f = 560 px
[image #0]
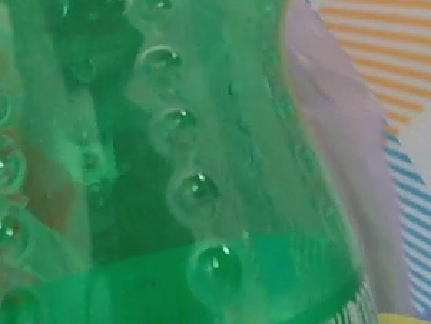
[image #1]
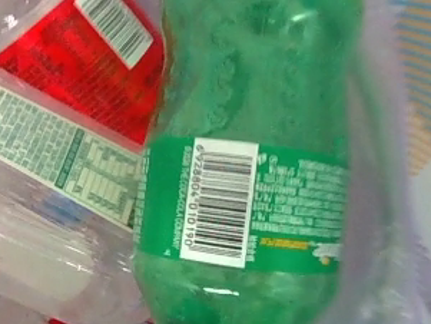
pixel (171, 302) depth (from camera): 0.153 m
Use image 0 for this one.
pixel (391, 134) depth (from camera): 0.314 m
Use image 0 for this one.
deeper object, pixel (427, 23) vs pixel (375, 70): Pixel (375, 70)
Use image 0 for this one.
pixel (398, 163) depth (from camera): 0.317 m
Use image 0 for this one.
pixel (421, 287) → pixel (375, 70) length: 0.127 m
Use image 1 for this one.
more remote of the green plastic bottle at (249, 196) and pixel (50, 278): Pixel (50, 278)
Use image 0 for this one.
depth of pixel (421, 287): 0.333 m
